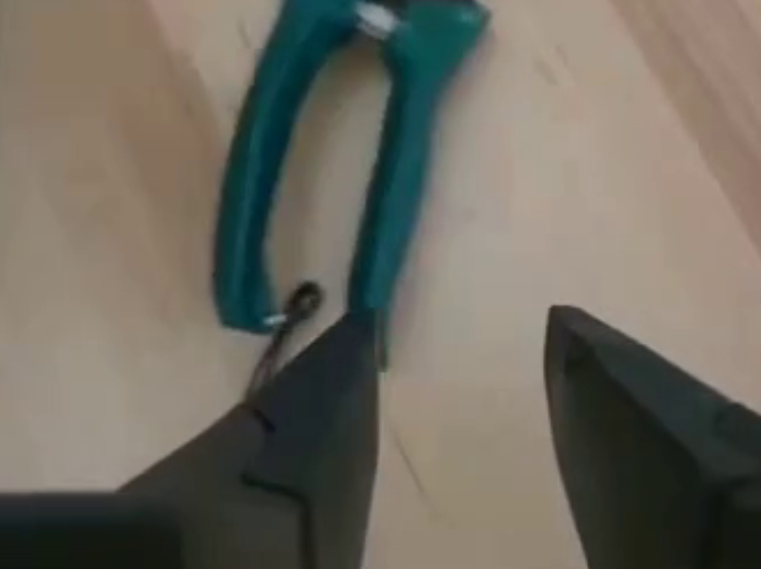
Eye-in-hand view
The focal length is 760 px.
**How deep is the green-handled pruning shears @ x=403, y=137 relative to the fingertips, in the gripper's pointing direction?
Options: 0.9 inches | 3.3 inches | 6.3 inches | 1.7 inches**
3.3 inches

**For a straight-on approach to the green-handled pruning shears @ x=403, y=137, what lateral and vertical repositioning does the gripper need first?**
0.4 inches to the left; 0.3 inches up.

